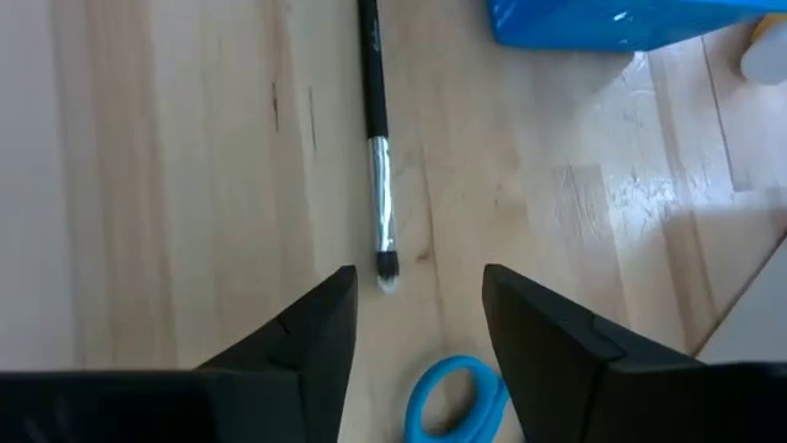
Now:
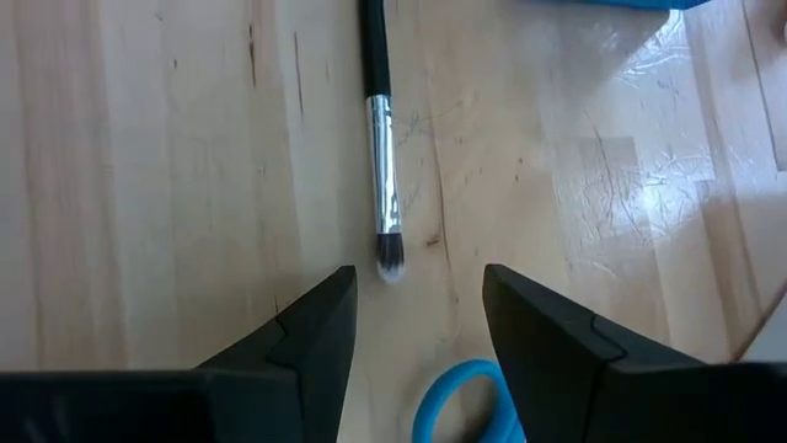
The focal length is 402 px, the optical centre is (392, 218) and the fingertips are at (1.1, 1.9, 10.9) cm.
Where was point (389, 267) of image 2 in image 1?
[386, 279]
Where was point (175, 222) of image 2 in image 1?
[213, 241]
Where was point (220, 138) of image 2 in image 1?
[249, 173]
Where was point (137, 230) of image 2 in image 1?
[184, 247]
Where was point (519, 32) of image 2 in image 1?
[500, 77]
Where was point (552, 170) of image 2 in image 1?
[527, 195]
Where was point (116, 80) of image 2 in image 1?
[166, 127]
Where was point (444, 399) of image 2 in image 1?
[431, 387]
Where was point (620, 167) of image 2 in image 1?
[588, 191]
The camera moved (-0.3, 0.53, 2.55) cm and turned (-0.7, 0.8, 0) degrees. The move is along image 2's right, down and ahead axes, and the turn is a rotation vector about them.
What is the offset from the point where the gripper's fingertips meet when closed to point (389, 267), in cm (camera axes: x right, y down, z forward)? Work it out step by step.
Match in image 1: (386, 279)
Lens distortion: small
With the camera's turn undone = (386, 279) rotated by (0.7, -0.8, 0) degrees = (380, 274)
Parallax in x = 380 − 389 = -9 px, too small to triangulate
Estimated depth ≈ 11.6 cm
Right of the camera = (x − centre x) × depth ÷ focal length = (389 − 392) × 11.6 ÷ 402 = -0.1 cm
Down from the camera = (y − centre y) × depth ÷ focal length = (267 − 218) × 11.6 ÷ 402 = 1.4 cm
From the fingertips = (right, down, depth) − fingertips = (-0.1, 1.4, 11.6) − (1.1, 1.9, 10.9) = (-1.2, -0.5, 0.7) cm
Is that point where the fingertips would close? maybe
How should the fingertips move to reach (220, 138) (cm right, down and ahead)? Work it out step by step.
Match in image 1: (249, 173)
Lens distortion: small
With the camera's turn undone = (249, 173) rotated by (0.7, -0.8, 0) degrees = (242, 168)
Parallax in y = 168 − 138 = 30 px
Pixels from centre = 168 − 218 = -50 px
Depth = (focal length × move down − pixels from centre × move ahead) ÷ parallax = (402 × 0.53 − (-50) × 2.55) ÷ 30 = (213.06 − (-127.5)) ÷ 30 = 340.56 ÷ 30 = 11.4 cm
Right of the camera = (x − centre x) × depth ÷ focal length = (220 − 392) × 11.4 ÷ 402 = -4.9 cm
Down from the camera = (y − centre y) × depth ÷ focal length = (138 − 218) × 11.4 ÷ 402 = -2.3 cm
From the fingertips = (right, down, depth) − fingertips = (-4.9, -2.3, 11.4) − (1.1, 1.9, 10.9) = (-6.0, -4.2, 0.5) cm
Is that point where the fingertips would close? no
